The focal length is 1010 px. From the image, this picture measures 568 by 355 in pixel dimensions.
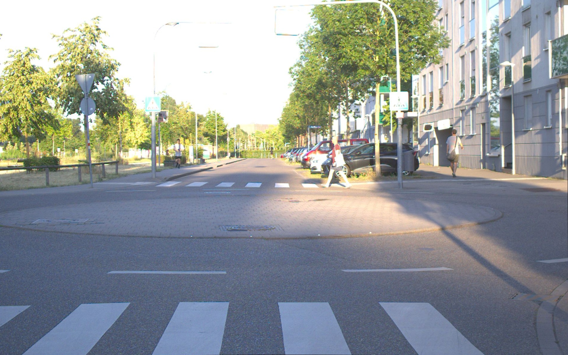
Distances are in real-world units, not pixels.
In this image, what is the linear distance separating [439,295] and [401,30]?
89.5 ft

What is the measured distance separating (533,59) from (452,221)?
22214 millimetres

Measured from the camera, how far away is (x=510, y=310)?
397 inches

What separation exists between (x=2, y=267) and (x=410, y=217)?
944cm

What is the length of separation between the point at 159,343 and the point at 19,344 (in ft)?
3.75

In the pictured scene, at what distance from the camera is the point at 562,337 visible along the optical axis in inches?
340

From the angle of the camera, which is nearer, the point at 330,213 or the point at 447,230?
the point at 447,230

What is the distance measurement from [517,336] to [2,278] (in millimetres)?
6814

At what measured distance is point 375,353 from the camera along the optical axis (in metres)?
7.97

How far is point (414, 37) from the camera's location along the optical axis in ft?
125

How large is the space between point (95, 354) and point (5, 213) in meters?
15.8

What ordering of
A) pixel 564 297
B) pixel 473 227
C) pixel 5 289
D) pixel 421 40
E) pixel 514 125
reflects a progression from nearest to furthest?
1. pixel 564 297
2. pixel 5 289
3. pixel 473 227
4. pixel 421 40
5. pixel 514 125

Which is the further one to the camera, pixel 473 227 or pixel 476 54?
pixel 476 54

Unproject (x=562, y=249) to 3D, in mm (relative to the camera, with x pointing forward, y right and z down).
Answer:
(15642, 4327, 1152)

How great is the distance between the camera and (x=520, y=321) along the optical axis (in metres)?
9.48

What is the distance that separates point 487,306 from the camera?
10312 millimetres

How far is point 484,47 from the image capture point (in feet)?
164

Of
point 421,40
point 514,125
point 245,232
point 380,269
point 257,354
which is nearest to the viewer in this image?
point 257,354

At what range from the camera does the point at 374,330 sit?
885 cm

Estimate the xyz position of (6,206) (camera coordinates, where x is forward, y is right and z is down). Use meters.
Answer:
(24.70, -6.72, 0.80)

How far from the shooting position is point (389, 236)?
691 inches

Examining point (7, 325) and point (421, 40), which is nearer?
point (7, 325)

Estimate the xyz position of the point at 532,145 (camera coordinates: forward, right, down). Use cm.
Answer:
(4053, 1003, -115)
